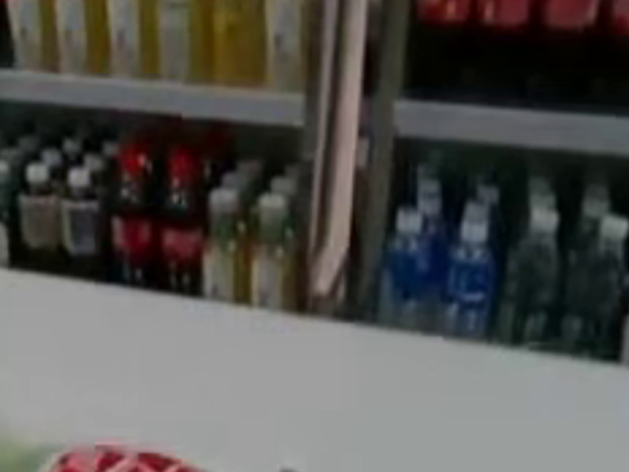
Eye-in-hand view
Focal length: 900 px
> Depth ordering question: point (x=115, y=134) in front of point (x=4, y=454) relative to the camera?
No.
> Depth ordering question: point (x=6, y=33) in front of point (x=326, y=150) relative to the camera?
No.
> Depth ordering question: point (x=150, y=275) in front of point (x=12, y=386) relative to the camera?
No.
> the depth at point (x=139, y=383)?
Close to 413 mm.
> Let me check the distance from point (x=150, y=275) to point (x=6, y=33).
Around 396 mm.
